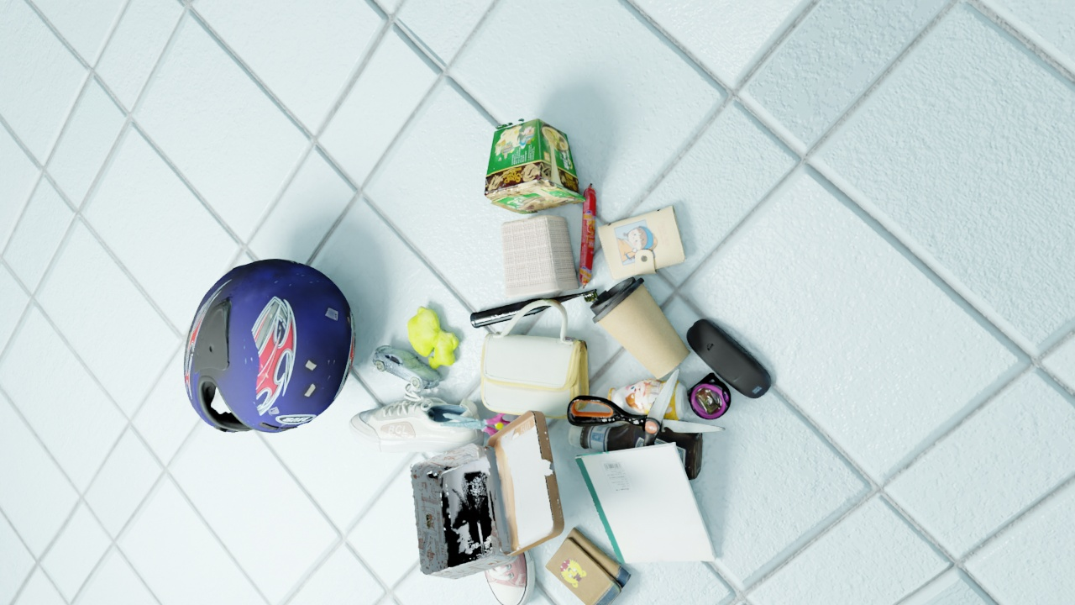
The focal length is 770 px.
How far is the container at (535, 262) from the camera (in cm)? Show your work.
Opposite edges: (540, 215), (540, 297)
Actual size ≈ 12.1 cm
Apparent size = 297 − 215 = 82 px
Depth = focal length × actual size / apparent size = 770 × 12.1 / 82 = 113.6 cm
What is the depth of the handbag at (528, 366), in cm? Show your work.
Opposite edges: (550, 298), (550, 418)
Actual size ≈ 18.0 cm
Apparent size = 418 − 298 = 120 px
Depth = focal length × actual size / apparent size = 770 × 18.0 / 120 = 115.5 cm
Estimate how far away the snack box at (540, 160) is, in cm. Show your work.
Opposite edges: (484, 194), (582, 194)
Actual size ≈ 14.2 cm
Apparent size = 582 − 484 = 98 px
Depth = focal length × actual size / apparent size = 770 × 14.2 / 98 = 111.6 cm
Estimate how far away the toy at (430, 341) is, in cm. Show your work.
Opposite edges: (412, 316), (453, 364)
Actual size ≈ 10.2 cm
Apparent size = √((453 − 412)² + (364 − 316)²) = 63 px
Depth = focal length × actual size / apparent size = 770 × 10.2 / 63 = 124.7 cm
